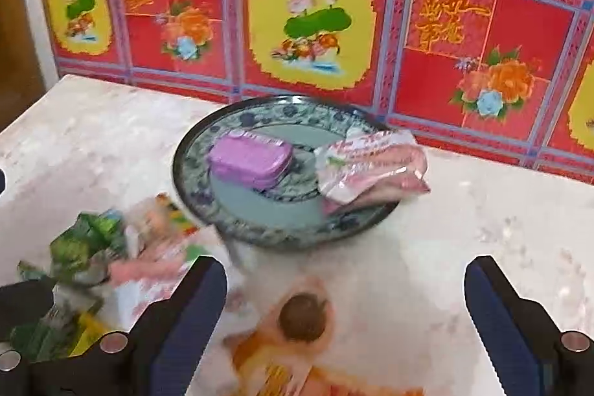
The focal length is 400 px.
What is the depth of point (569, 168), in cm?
34.1
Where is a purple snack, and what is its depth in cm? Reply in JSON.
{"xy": [247, 158], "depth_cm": 28.1}
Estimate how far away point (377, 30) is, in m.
0.314
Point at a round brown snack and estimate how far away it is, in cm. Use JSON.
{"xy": [301, 319], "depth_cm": 19.6}
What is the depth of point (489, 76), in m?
0.312
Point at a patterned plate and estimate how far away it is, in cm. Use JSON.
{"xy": [283, 217], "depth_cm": 26.3}
